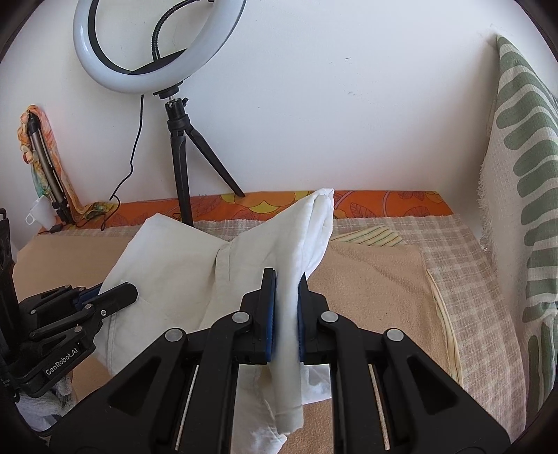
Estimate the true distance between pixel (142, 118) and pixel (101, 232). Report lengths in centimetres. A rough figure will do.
Approx. 24 centimetres.
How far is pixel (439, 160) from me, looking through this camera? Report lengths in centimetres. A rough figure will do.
Approx. 33 centimetres.
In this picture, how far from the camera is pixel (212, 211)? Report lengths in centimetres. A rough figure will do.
Approx. 36 centimetres.
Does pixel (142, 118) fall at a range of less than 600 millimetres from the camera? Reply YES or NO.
YES.
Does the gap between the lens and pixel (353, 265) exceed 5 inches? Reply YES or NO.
YES.
